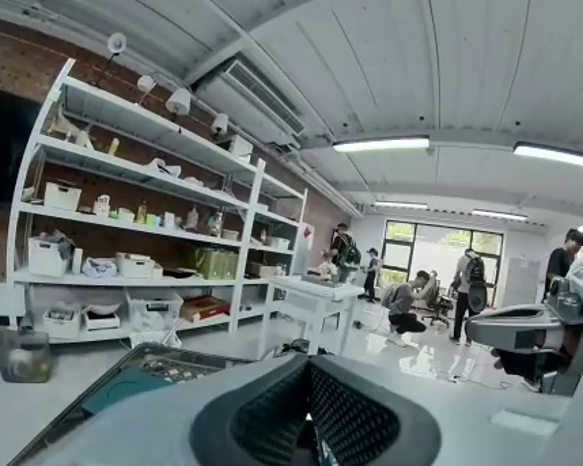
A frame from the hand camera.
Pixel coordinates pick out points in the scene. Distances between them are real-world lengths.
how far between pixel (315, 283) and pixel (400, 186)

3.42 m

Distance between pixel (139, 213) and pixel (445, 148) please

3.75 m

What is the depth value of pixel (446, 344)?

2.43 m

